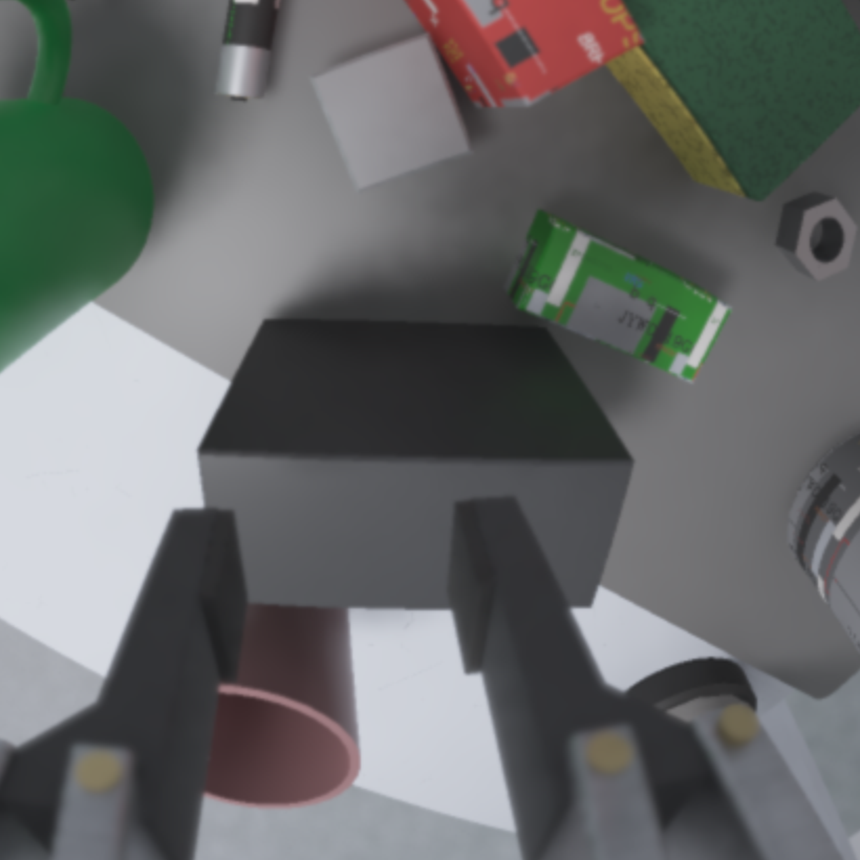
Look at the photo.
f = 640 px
- fingertips to the block at (393, 112): 11.6 cm.
- wrist cam up-down from the tool axis to the box at (615, 296): 1.5 cm up.
- the cup at (277, 737) distance along gripper axis: 4.8 cm.
- required lateral move for the box at (395, 452): Right.
- distance, fingertips to the battery: 14.2 cm.
- the cup at (277, 737) vertical misalignment, end effector frame: 12.7 cm down.
- the box at (615, 296) horizontal side vs hand: Right.
